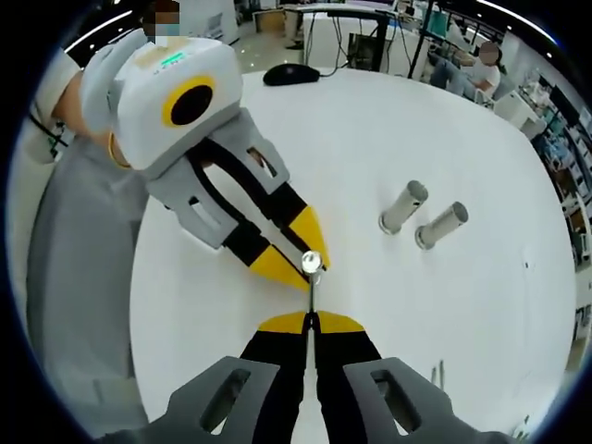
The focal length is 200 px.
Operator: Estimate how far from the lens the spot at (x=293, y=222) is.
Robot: The depth of the spot at (x=293, y=222) is 12.7 cm.
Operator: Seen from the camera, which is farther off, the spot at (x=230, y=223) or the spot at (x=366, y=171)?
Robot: In terms of distance to the camera, between the spot at (x=230, y=223) and the spot at (x=366, y=171) the larger belongs to the spot at (x=366, y=171).
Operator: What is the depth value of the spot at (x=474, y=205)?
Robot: The z-distance from the camera to the spot at (x=474, y=205) is 19.9 cm.
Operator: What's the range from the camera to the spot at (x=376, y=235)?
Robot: The depth at the spot at (x=376, y=235) is 18.5 cm.
